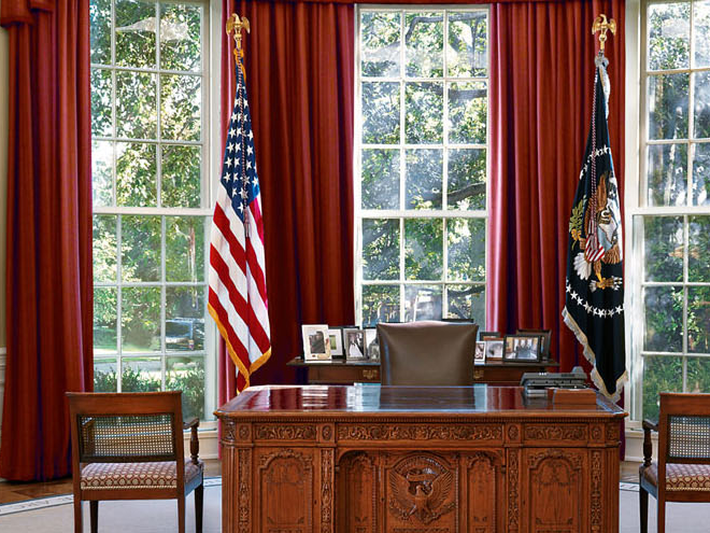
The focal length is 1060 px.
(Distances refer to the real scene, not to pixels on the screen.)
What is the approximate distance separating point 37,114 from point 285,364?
2104mm

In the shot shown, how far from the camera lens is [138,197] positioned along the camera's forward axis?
21.7 feet

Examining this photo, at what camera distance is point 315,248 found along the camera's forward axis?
22.1ft

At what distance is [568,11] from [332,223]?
6.47 ft

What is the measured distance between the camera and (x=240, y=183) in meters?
6.35

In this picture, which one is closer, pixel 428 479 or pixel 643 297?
pixel 428 479

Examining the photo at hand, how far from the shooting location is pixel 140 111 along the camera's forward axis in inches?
261

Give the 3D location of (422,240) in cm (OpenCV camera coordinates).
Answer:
(44, -17, 691)

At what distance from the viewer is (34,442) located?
6.21 meters

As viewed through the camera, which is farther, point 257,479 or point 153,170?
point 153,170

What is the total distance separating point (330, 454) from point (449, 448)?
1.51ft

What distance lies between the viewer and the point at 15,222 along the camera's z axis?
6.18 meters

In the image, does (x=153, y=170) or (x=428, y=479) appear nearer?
(x=428, y=479)

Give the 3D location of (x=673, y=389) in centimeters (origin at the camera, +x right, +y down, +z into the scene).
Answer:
(200, 77, 655)

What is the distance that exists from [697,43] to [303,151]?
2.53m

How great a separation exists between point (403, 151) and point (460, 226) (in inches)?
24.3

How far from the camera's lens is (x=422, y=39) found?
6.89 m

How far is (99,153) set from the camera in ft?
21.5

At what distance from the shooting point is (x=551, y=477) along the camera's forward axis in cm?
408

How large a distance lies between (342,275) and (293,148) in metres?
0.86

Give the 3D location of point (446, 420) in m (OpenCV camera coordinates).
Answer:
(0.36, 0.60, 4.09)
